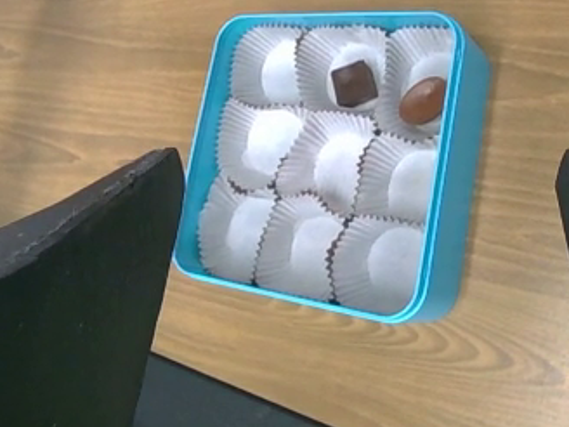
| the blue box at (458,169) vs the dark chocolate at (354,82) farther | dark chocolate |
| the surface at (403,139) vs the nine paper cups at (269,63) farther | nine paper cups at (269,63) |
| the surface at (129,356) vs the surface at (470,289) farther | surface at (470,289) |
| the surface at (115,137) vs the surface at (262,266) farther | surface at (115,137) |
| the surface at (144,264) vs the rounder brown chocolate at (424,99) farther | rounder brown chocolate at (424,99) |
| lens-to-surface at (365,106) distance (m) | 0.460 |
